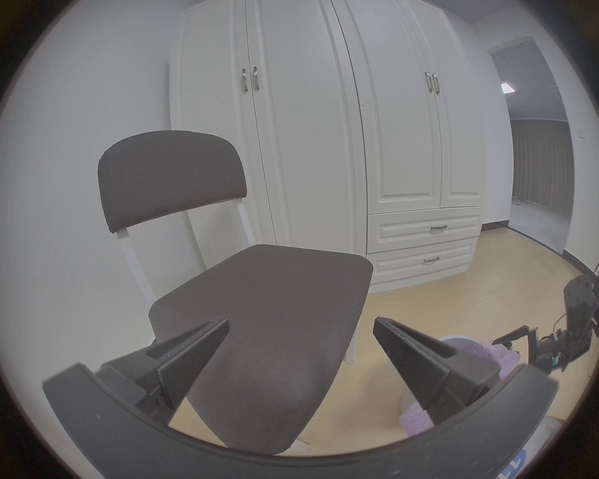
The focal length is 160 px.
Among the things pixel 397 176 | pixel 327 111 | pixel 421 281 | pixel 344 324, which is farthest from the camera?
pixel 421 281

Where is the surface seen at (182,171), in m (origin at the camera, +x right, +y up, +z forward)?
(-0.276, 0.163, 0.313)

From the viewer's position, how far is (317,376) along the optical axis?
0.433 ft

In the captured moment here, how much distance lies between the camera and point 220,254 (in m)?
0.729

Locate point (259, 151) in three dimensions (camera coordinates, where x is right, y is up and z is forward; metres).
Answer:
(-0.151, 0.340, 0.561)

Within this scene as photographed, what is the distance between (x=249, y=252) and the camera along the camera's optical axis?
44.9cm

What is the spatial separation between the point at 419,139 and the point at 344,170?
0.373 meters

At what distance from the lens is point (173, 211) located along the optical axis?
1.040 feet

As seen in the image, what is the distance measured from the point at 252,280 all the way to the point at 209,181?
0.279m

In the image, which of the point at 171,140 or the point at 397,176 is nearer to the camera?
the point at 171,140

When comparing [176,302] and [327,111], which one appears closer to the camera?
[176,302]

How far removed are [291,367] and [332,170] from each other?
2.012 feet

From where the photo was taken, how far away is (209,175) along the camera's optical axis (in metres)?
0.374

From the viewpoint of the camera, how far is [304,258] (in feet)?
1.219

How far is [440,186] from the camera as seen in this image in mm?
582

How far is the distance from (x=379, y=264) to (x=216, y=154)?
799mm

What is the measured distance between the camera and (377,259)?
0.725 metres

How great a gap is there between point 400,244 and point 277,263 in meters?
0.624

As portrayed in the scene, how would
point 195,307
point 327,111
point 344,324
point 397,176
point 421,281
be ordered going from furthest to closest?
point 421,281 → point 397,176 → point 327,111 → point 195,307 → point 344,324

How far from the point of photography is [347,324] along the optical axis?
195mm

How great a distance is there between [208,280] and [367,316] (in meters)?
0.685

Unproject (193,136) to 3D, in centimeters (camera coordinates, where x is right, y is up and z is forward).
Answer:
(-27.4, 27.1, 33.1)

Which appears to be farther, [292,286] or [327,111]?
[327,111]
